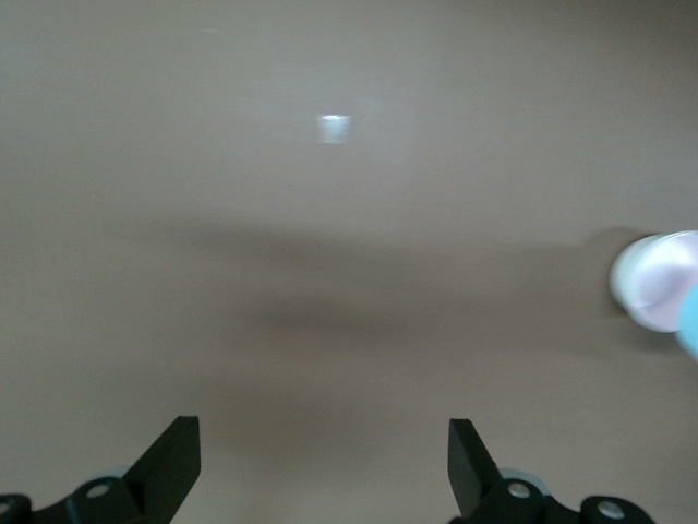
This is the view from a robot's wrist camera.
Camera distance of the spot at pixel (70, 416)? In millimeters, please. Seen from the camera, the spot at pixel (70, 416) lies at a depth of 536 mm.
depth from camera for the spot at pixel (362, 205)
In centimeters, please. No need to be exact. In this image, the depth of the spot at pixel (362, 205) is roughly 49 cm.
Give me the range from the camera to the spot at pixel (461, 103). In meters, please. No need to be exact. The camera sees the spot at pixel (461, 103) at a depth of 0.47 m.
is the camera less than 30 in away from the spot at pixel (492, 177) Yes.
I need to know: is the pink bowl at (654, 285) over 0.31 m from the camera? Yes.
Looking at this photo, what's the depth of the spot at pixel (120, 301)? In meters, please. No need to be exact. The spot at pixel (120, 301) sits 0.50 m from the camera.
